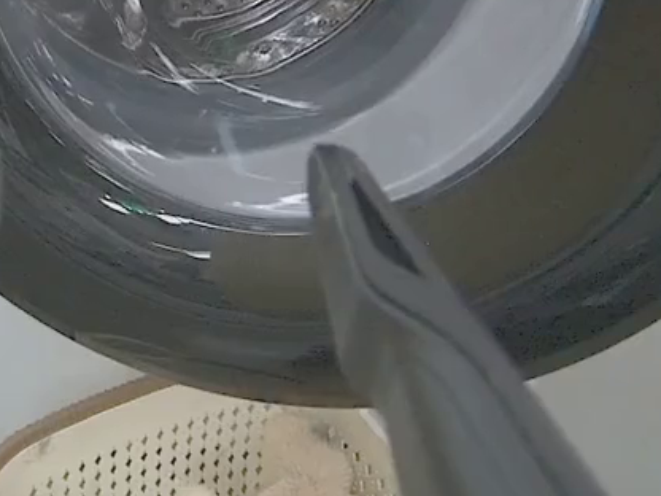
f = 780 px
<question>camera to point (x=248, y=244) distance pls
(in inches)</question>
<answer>19.7</answer>
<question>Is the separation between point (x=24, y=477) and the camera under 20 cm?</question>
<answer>No</answer>
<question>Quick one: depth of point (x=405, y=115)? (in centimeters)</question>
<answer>52.8</answer>
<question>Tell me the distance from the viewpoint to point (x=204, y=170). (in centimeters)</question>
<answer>51.3</answer>
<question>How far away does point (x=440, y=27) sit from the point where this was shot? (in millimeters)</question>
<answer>518</answer>
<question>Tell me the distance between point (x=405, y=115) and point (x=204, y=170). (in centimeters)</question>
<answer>13.9</answer>
